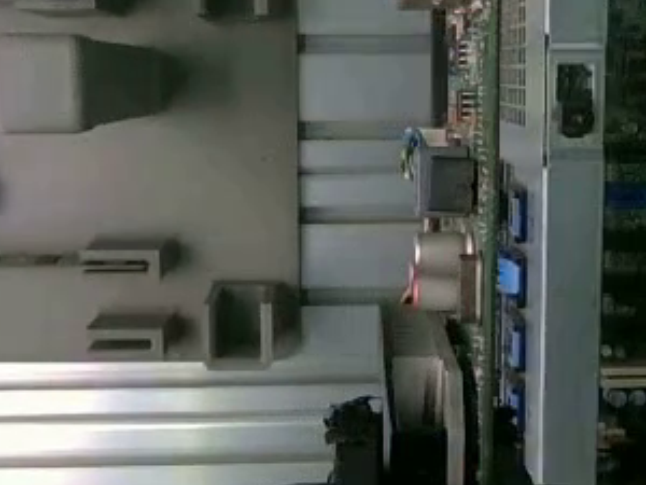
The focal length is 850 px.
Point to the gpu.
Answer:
[472,309]

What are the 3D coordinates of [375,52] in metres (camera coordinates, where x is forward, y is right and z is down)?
(0.385, 0.024, -0.087)

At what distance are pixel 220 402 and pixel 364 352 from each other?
2.93 inches

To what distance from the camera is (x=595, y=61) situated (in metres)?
0.220

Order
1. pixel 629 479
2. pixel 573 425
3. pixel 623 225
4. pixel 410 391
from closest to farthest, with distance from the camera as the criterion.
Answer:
pixel 410 391
pixel 573 425
pixel 629 479
pixel 623 225

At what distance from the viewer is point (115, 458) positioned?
0.429 metres

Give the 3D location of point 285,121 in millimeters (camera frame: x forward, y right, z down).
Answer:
(389, -17, -56)

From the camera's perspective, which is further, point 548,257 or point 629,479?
point 629,479

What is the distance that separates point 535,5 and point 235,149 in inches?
7.54

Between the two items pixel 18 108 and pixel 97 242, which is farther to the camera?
pixel 97 242

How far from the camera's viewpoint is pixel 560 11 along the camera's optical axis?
0.714 ft

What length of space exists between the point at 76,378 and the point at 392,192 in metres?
0.178

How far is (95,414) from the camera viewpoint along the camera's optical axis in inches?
16.76

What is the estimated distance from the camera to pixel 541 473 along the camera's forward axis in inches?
9.59

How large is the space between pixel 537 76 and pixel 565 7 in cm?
2.1

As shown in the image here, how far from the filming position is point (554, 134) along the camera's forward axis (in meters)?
0.225

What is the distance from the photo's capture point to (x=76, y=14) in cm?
36.5

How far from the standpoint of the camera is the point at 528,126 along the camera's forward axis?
0.805 feet
